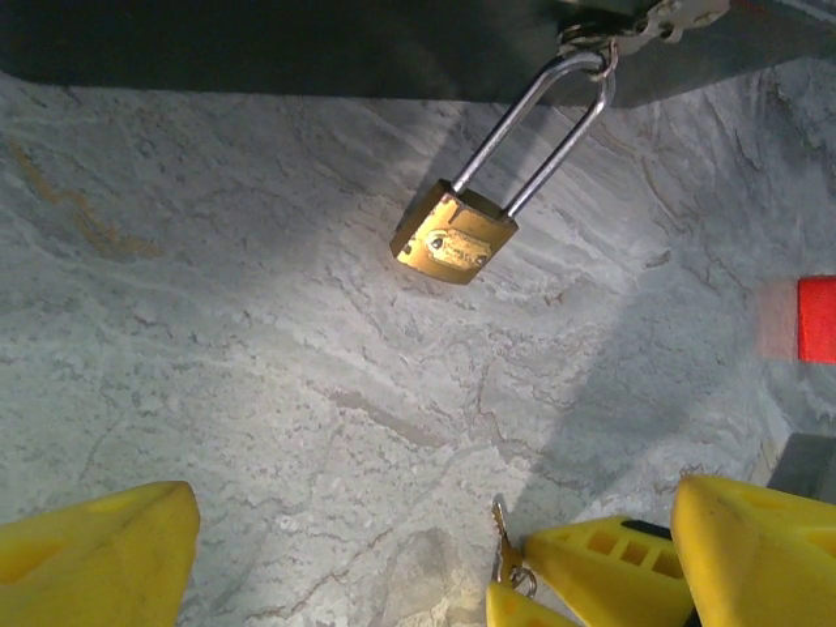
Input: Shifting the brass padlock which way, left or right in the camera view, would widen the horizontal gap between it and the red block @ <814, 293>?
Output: left
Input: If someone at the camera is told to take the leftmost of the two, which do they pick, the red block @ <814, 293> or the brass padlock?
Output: the brass padlock
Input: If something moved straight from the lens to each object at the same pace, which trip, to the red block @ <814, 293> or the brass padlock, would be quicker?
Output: the brass padlock
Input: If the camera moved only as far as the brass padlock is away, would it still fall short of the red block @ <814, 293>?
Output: yes
